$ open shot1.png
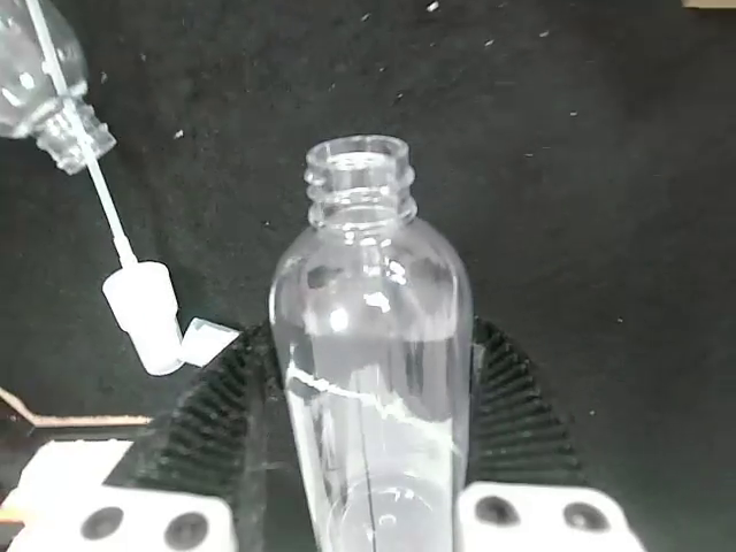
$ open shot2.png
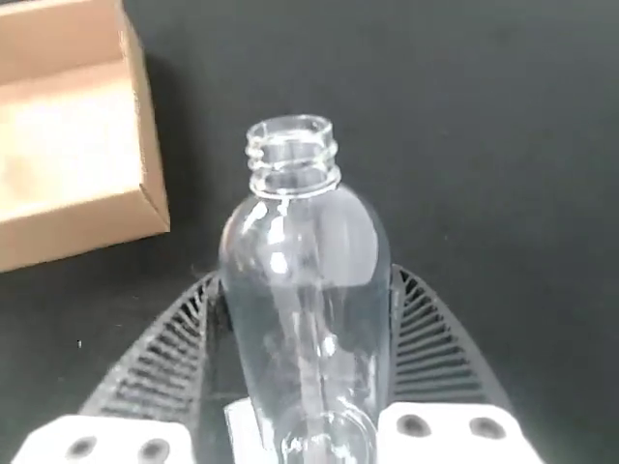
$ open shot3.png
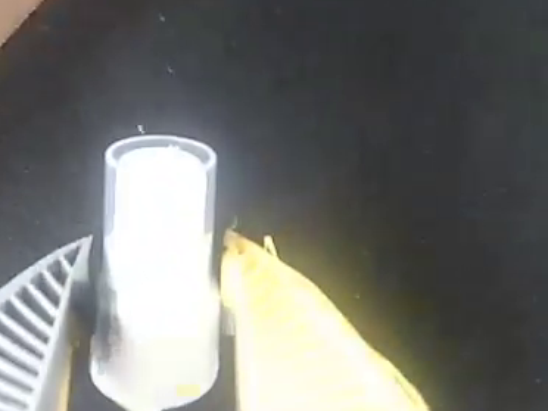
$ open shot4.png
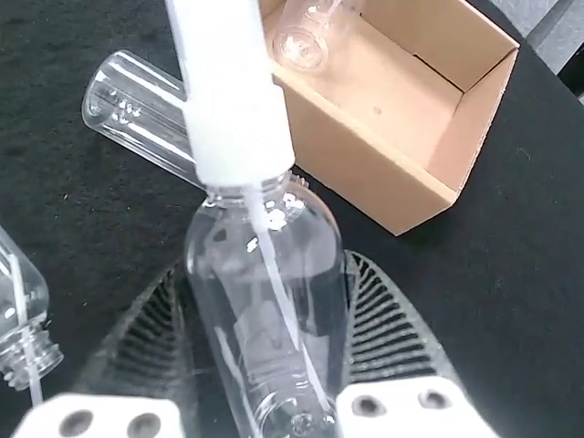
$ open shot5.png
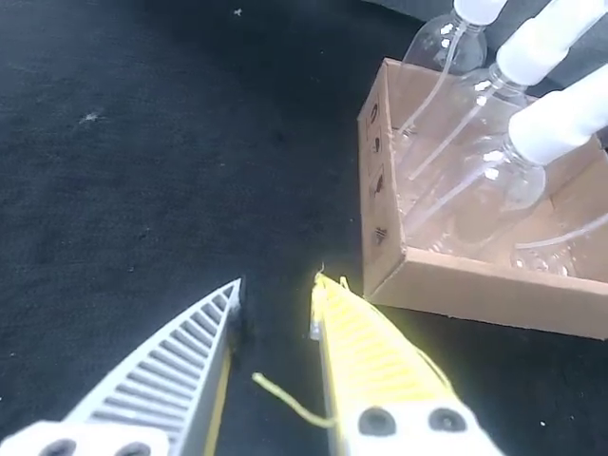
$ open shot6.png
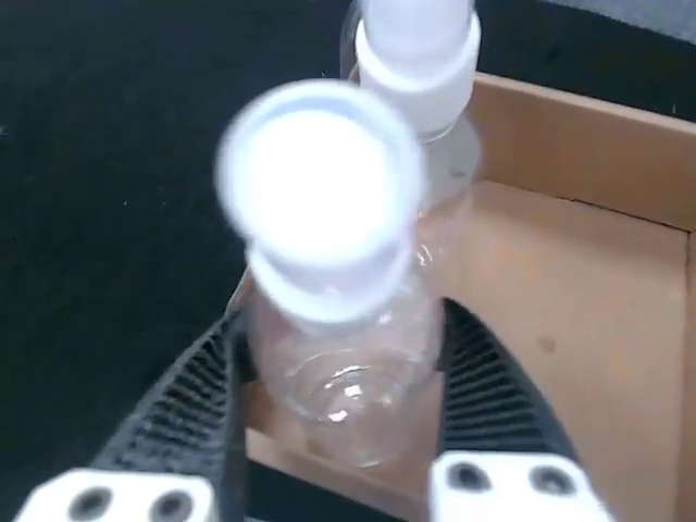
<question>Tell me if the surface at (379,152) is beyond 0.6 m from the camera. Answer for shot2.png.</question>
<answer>no</answer>
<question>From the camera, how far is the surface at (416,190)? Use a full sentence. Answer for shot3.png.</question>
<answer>In camera coordinates, the surface at (416,190) has a depth of 0.234 m.</answer>
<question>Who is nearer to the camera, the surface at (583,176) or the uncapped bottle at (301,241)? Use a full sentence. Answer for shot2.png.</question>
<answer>Measured from the camera, the closer of the surface at (583,176) and the uncapped bottle at (301,241) is the uncapped bottle at (301,241).</answer>
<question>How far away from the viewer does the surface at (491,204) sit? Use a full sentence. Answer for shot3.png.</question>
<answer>The surface at (491,204) sits 0.236 m from the camera.</answer>
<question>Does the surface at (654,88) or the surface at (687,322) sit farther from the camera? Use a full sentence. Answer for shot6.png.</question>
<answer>Comparing the surface at (654,88) with the surface at (687,322), the object at greater depth is the surface at (654,88).</answer>
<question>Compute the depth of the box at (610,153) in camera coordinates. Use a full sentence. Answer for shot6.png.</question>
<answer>Along the camera's viewing axis, the box at (610,153) is 0.195 m out.</answer>
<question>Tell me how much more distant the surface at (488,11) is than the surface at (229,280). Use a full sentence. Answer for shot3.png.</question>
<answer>Depth-wise, the surface at (488,11) exceeds the surface at (229,280) by 0.114 m.</answer>
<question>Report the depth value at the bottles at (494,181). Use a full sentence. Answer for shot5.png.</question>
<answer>Along the camera's viewing axis, the bottles at (494,181) are 0.183 m out.</answer>
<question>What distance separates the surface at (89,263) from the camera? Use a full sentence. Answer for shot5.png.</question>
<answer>The estimated depth of the surface at (89,263) from the camera is 0.209 m.</answer>
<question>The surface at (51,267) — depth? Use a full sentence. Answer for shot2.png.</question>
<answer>The distance from the camera to the surface at (51,267) is 0.257 m.</answer>
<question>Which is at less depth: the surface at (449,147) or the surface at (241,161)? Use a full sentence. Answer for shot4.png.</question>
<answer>The nearer to the camera, of the surface at (449,147) and the surface at (241,161), is the surface at (241,161).</answer>
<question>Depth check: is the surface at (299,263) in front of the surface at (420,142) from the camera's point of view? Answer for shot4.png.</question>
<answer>yes</answer>
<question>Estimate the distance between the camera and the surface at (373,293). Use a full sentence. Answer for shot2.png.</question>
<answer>The surface at (373,293) sits 0.114 m from the camera.</answer>
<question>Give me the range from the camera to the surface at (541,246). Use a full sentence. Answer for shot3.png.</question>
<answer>By my estimate, the surface at (541,246) is 0.238 m from the camera.</answer>
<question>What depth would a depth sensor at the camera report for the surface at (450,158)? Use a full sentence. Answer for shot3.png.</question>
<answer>Relative to the camera, the surface at (450,158) sits at a depth of 0.235 m.</answer>
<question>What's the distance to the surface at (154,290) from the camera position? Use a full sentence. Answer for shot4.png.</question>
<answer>From the lens, the surface at (154,290) is about 0.107 m away.</answer>
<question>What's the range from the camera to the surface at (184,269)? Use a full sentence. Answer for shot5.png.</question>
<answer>The surface at (184,269) appears at a camera distance of 0.219 m.</answer>
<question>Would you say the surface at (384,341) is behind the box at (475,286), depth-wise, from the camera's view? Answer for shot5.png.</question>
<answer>no</answer>
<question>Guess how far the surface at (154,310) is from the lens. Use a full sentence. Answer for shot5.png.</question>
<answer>The z-distance from the camera to the surface at (154,310) is 0.204 m.</answer>
